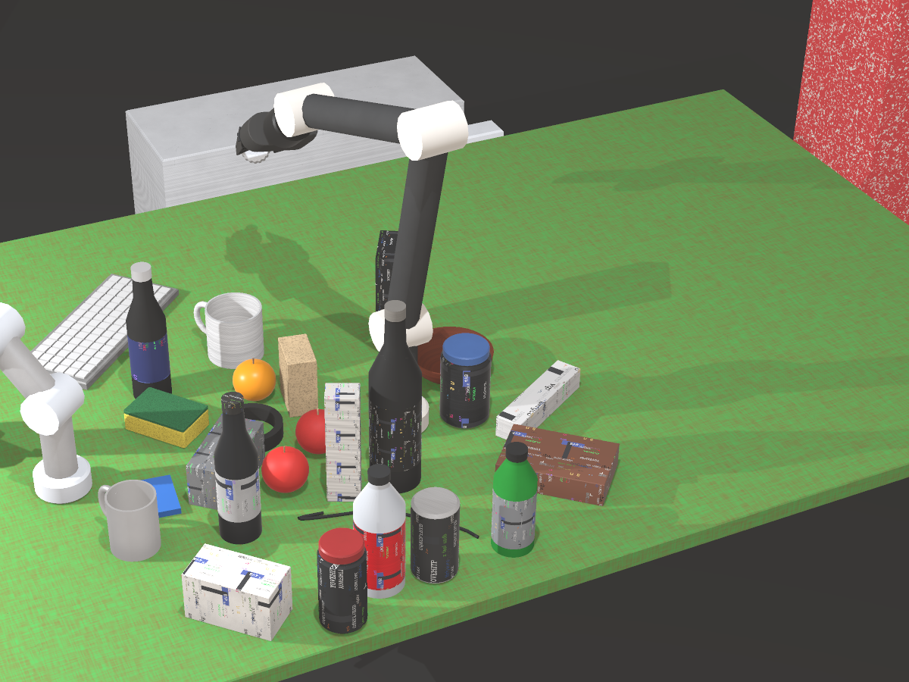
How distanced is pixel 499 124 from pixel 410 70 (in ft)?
3.937

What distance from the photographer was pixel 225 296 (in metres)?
2.850

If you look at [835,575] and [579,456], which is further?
[835,575]

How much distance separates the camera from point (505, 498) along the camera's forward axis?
2.407 meters

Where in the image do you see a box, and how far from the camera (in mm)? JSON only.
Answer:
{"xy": [539, 398], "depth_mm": 2712}

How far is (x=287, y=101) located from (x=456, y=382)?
486mm

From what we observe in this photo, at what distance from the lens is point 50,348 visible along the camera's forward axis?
9.302 ft

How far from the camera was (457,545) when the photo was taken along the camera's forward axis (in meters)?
2.398

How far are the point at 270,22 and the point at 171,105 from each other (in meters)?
2.015

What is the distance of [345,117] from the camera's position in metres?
2.476

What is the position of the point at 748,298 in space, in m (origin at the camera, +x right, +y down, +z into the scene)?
(0.503, -0.073, 3.030)

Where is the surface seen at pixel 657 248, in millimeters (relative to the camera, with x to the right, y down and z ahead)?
(362, -164, 3161)

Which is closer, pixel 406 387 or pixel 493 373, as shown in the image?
pixel 406 387

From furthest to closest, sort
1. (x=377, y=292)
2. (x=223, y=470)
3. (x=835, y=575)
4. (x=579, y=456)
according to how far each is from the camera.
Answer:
1. (x=835, y=575)
2. (x=377, y=292)
3. (x=579, y=456)
4. (x=223, y=470)

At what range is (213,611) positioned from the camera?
2.325m

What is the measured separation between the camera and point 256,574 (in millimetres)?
2310

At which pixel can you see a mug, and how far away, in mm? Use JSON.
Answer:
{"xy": [131, 519], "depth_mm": 2399}

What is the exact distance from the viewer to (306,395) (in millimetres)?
2707

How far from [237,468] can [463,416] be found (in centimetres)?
42.6
